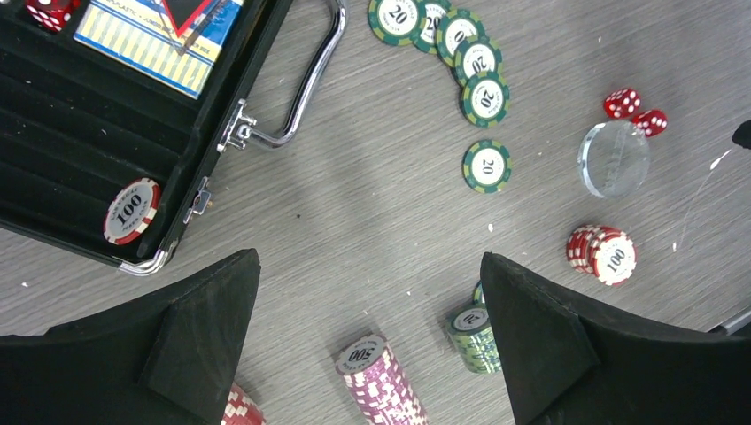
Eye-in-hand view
* **required lateral move for the green-rimmed chip at column 402, row 19:** right
* **the red die at column 622, row 104 depth along approach from the gripper tips:** 6.7 inches
* **TCP approach offset of the green-rimmed chip at column 402, row 19:** 7.3 inches
* **fingertip distance (the purple chip roll):** 4.8 inches
* **the red die at column 622, row 104 left/right of gripper:** right
